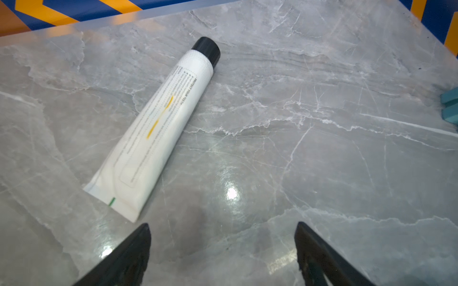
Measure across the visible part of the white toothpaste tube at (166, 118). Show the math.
Real size ≈ 16.9 cm
Edges: (109, 205), (216, 45)
Apparent size = √((216 - 109)² + (205 - 45)²) = 192 px
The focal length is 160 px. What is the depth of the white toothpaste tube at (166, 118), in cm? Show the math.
Depth = focal length × real size / apparent size = 160 × 16.9 / 192 = 14.1 cm
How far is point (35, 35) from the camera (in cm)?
17.5
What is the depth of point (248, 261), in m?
0.122
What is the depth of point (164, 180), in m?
0.136
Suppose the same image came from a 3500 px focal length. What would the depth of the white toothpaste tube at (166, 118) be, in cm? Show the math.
Depth = focal length × real size / apparent size = 3500 × 16.9 / 192 = 308.1 cm
